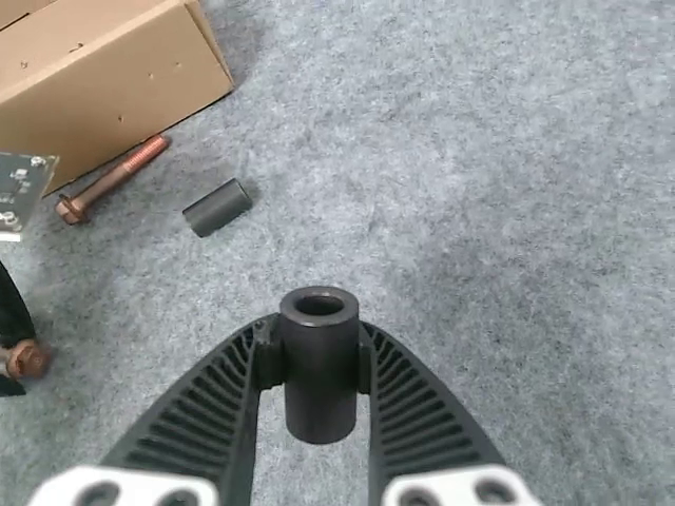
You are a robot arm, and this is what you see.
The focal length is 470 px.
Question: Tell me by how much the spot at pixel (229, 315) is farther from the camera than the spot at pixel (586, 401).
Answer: Approximately 4.6 cm

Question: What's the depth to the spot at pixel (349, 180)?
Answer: Approximately 26.1 cm

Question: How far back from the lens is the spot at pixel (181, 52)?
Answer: Approximately 26.3 cm

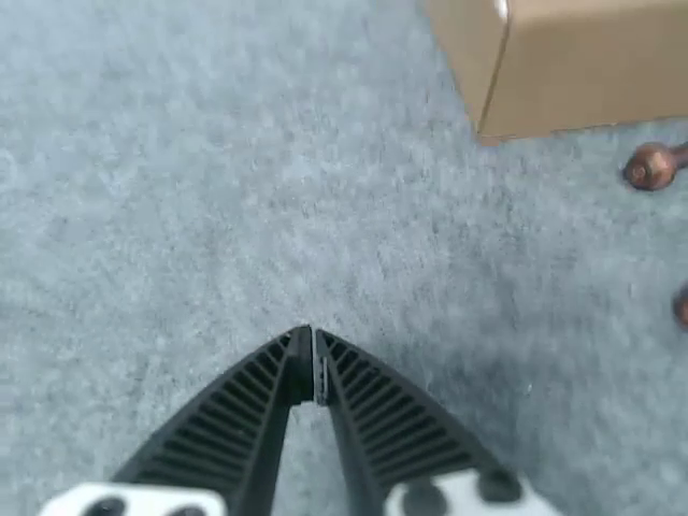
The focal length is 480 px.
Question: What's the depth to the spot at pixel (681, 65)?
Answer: Approximately 20.0 cm

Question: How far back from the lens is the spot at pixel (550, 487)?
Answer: Approximately 16.3 cm

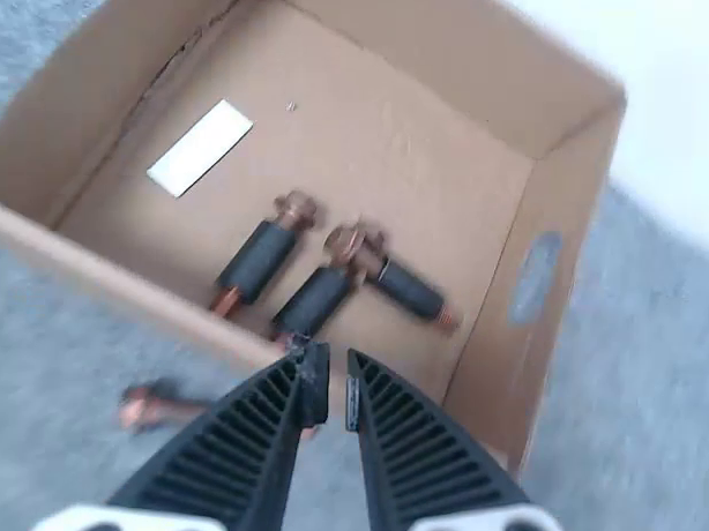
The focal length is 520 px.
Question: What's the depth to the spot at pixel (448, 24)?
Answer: Approximately 24.5 cm

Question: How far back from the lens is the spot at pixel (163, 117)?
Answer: Approximately 23.5 cm

